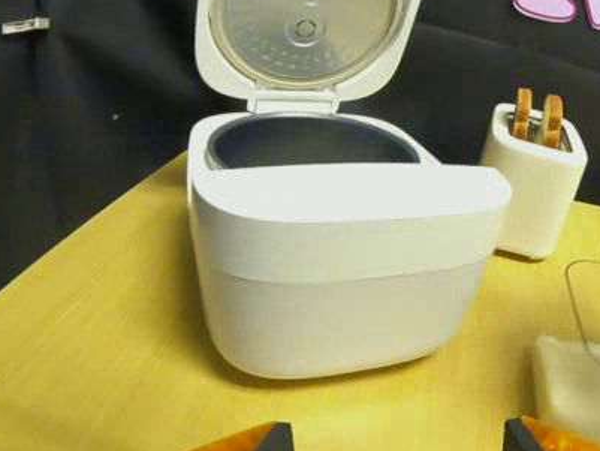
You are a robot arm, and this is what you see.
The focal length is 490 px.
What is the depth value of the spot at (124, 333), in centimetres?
41.4 centimetres

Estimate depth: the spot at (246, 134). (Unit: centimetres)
49.2 centimetres

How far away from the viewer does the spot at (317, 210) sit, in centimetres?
27.5 centimetres

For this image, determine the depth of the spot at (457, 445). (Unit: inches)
12.6 inches

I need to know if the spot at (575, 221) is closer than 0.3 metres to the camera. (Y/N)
N

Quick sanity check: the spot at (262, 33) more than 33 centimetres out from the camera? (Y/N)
Y

